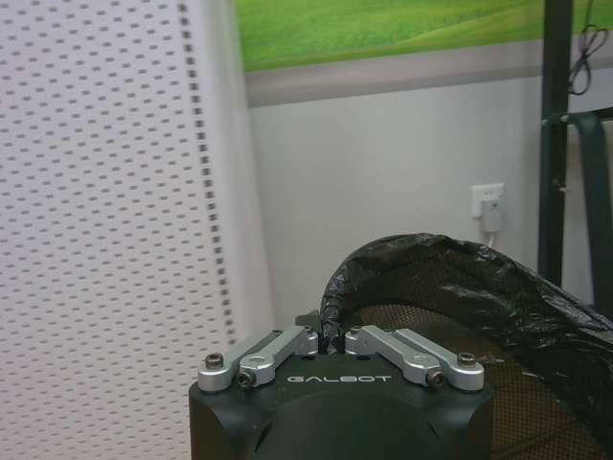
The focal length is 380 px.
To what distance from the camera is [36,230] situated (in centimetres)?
45.8

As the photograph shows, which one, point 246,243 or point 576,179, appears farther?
point 576,179

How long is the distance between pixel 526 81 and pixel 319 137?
20.93 inches

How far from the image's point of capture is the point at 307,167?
3.203 ft

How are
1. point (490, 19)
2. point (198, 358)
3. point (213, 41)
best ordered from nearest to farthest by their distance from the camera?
point (213, 41) → point (198, 358) → point (490, 19)

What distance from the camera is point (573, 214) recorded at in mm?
996

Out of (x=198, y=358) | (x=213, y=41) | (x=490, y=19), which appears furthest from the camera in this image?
(x=490, y=19)

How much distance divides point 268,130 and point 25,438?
2.490ft

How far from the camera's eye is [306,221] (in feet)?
3.30

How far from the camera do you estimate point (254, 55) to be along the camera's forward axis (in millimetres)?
918

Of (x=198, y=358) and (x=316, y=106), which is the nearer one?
(x=198, y=358)

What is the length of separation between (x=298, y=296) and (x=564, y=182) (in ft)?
2.30

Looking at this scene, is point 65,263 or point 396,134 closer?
point 65,263

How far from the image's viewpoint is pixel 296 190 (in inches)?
38.96

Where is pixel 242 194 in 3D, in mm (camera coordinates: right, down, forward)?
(-91, -59, 535)

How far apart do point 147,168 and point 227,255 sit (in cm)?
14.1

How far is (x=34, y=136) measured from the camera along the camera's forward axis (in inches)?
17.13

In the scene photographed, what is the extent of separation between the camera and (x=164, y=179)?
44.6cm

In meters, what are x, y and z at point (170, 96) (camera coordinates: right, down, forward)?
(-0.155, -0.159, 0.427)

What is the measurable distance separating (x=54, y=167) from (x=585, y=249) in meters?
1.21

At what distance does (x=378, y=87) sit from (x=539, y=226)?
20.38 inches

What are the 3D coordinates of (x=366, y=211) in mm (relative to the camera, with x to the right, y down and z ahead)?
(157, -64, 999)

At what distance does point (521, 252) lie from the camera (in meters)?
1.02
